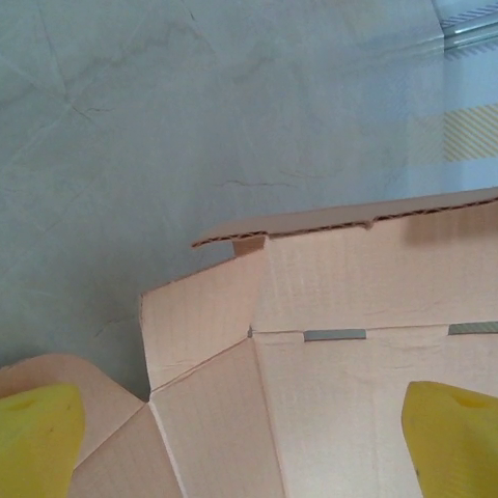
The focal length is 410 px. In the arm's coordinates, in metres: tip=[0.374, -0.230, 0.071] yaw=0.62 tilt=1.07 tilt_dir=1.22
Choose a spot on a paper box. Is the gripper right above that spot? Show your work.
Paper box: pixel (450, 289)
Where the gripper would land: (110, 378)
Error right in the image ≈ 0.051 m
Error up in the image ≈ 0.025 m
Image right, in the arm's axes = (cos(yaw), sin(yaw)) = (cos(0.62), sin(0.62)) = (0.814, 0.581)
Image up, in the arm's axes = (-sin(yaw), cos(yaw)) = (-0.581, 0.814)
Move = error right · image right + error up · image up = 0.051 · (0.814, 0.581) + 0.025 · (-0.581, 0.814) = (0.027, 0.050) m
Target = tip + move = (0.374, -0.230) + (0.027, 0.050) = (0.401, -0.180) m
Length of the move = √(0.027² + 0.050²) = 0.057 m
Lined up (within 0.02 m)? 0.057 ≥ 0.02, so no
